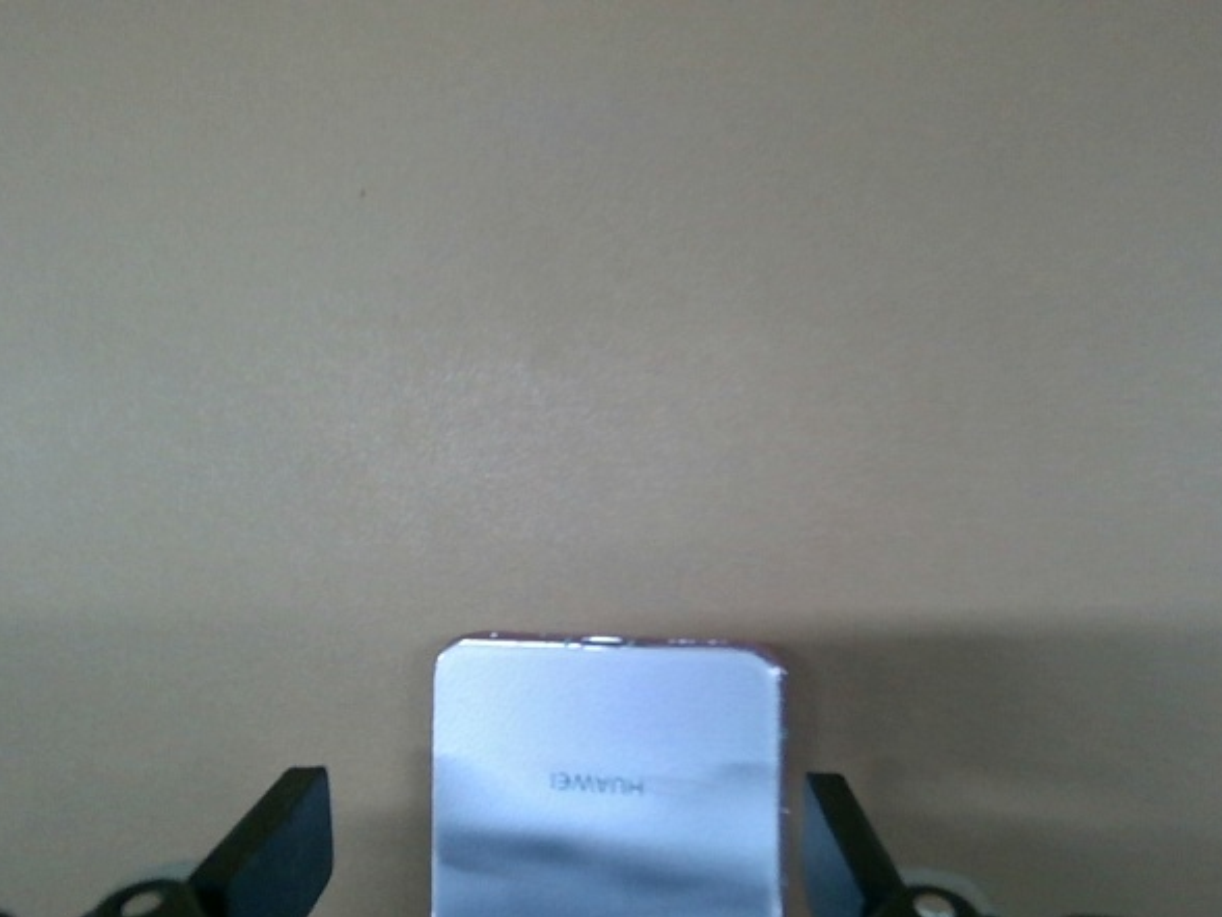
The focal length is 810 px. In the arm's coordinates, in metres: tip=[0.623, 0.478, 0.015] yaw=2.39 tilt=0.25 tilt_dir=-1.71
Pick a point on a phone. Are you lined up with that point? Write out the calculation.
Phone: pixel (606, 832)
Where the gripper would land: (575, 792)
Error right in the picture ≈ 0.007 m
Error up in the picture ≈ -0.009 m
Picture right, in the arm's axes = (cos(yaw), sin(yaw)) = (cos(2.39), sin(2.39)) = (-0.731, 0.683)
Picture up, in the arm's axes = (-sin(yaw), cos(yaw)) = (-0.683, -0.731)
Move = error right × picture right + error up × picture up = 0.007 × (-0.731, 0.683) + (-0.009) × (-0.683, -0.731) = (0.001, 0.011) m
Goal = tip + move = (0.623, 0.478) + (0.001, 0.011) = (0.624, 0.489) m
Length of the move = √(0.001² + 0.011²) = 0.011 m
Lined up (within 0.02 m)? 0.011 < 0.02, so yes
